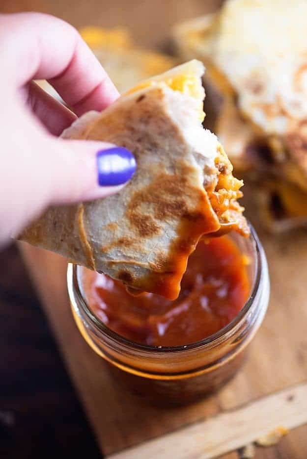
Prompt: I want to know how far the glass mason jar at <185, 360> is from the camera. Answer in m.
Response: 0.324 m.

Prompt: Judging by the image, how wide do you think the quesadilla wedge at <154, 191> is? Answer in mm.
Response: 80 mm.

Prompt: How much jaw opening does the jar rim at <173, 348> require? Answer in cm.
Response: 6.7 cm.

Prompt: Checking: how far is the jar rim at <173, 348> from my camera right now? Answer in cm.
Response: 31.3 cm.

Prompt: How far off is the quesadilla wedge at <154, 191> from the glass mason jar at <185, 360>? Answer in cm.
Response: 7.7 cm.

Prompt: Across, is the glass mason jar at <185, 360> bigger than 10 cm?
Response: Nope.

